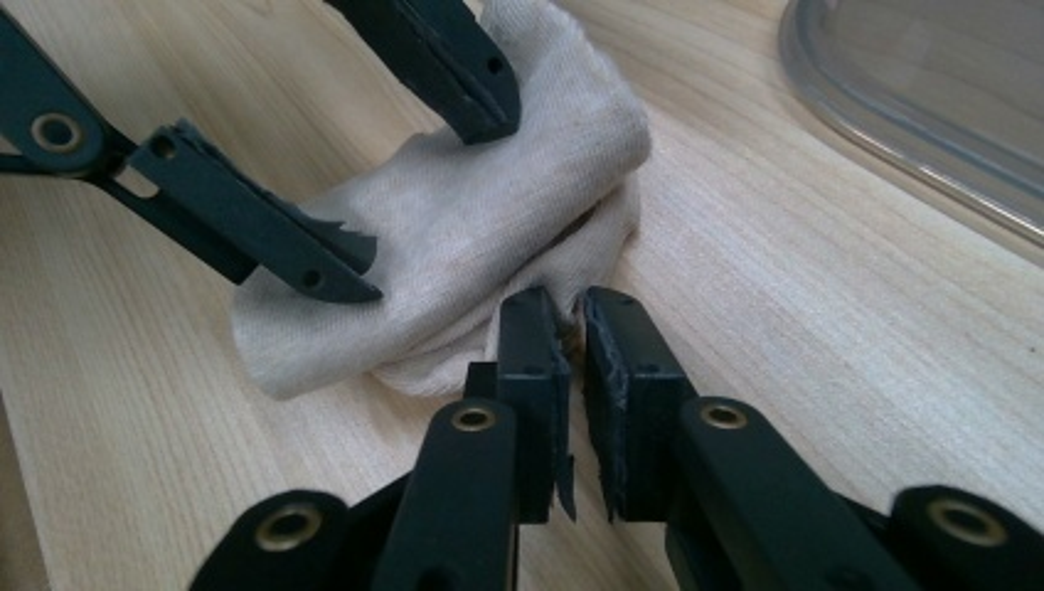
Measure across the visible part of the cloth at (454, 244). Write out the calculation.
Real size ≈ 7.7 cm
Endpoints: (329, 382), (615, 69)
Size in the image = √((615 − 329)² + (382 − 69)²) = 424 px
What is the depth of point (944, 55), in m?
0.124
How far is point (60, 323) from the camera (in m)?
0.149
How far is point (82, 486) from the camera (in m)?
0.126
